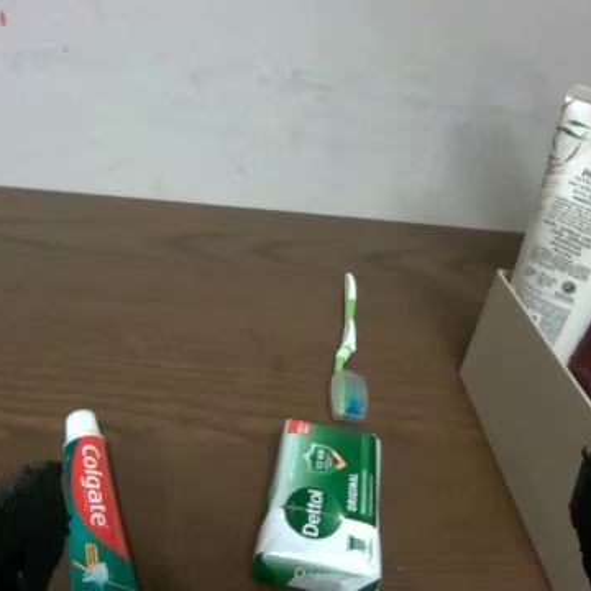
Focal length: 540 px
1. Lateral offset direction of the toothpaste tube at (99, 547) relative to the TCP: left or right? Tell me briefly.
My answer: left.
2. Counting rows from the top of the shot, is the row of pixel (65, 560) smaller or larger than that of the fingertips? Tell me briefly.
The row number is larger for pixel (65, 560).
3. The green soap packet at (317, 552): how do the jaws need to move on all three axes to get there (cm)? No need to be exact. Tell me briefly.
Travel 0 cm right, 13 cm down and 9 cm forward.
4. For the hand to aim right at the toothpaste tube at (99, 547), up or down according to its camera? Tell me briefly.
Down from the camera's view.
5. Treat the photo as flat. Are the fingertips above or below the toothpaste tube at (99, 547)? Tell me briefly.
In the photo, the fingertips are above the toothpaste tube at (99, 547).
